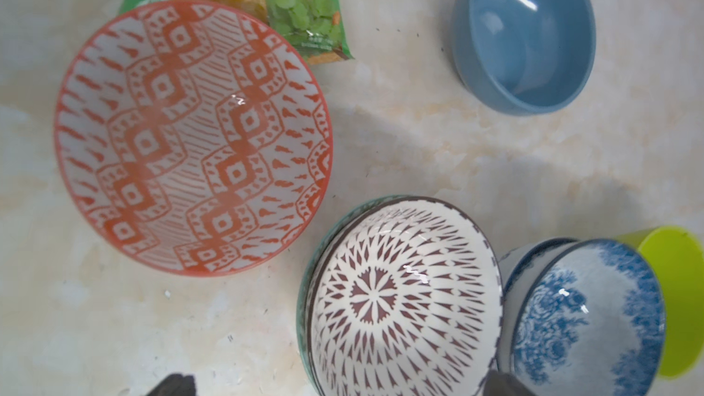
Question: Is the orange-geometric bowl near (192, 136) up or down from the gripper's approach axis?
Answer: For pointing at the orange-geometric bowl near (192, 136), the required vertical shift in the end effector's frame is up.

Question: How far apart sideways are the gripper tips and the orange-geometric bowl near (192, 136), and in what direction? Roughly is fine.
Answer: Roughly 7 cm left.

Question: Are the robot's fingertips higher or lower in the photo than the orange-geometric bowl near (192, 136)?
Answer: In the photo, the robot's fingertips appear lower than the orange-geometric bowl near (192, 136).

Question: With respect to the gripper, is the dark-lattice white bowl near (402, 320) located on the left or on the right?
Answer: Right, as far as I can tell.

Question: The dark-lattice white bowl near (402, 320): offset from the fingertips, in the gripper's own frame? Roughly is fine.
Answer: Go 5 cm right, 7 cm down and 8 cm forward.

